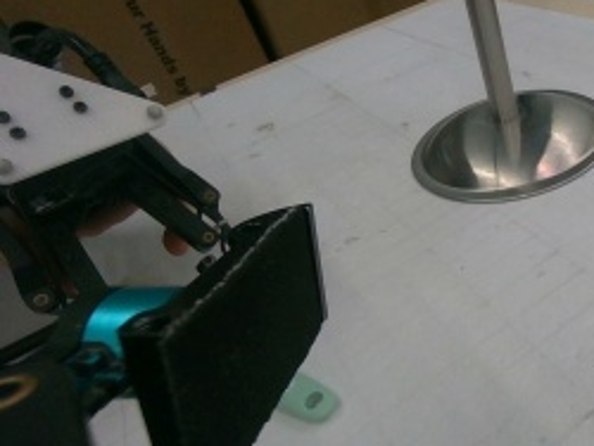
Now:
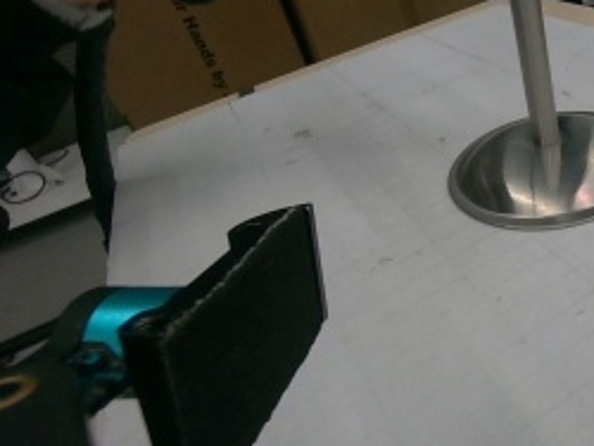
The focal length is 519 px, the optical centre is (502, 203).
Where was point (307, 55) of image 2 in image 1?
[270, 54]
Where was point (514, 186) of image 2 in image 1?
[476, 162]
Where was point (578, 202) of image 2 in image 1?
[539, 173]
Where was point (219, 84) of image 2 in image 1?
[182, 90]
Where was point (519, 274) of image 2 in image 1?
[482, 243]
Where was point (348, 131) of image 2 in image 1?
[311, 121]
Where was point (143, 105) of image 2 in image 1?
hidden
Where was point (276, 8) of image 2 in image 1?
[238, 10]
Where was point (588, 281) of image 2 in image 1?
[548, 245]
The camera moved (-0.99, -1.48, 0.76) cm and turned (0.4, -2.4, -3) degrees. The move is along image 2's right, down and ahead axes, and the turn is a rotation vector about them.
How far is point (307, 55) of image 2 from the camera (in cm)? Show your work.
Same point in image 1: (270, 54)
Lens distortion: small
Without the rotation = (270, 54) rotated by (-0.4, 2.4, 3) degrees = (304, 49)
Parallax in y = 49 − 55 = -6 px, too small to triangulate
Depth ≈ 185.3 cm
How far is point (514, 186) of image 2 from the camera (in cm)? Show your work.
Same point in image 1: (476, 162)
Lens distortion: small
Without the rotation = (476, 162) rotated by (-0.4, 2.4, 3) degrees = (500, 165)
Parallax in y = 165 − 186 = -21 px
Pixels from centre = 165 − 203 = -38 px
Depth = (focal length × move down − pixels from centre × move ahead) / parallax = (519 × (-1.48) − (-38) × 0.76) / (-21) = (-768.12 − (-28.88)) / (-21) = -739.24 / (-21) = 35.2 cm
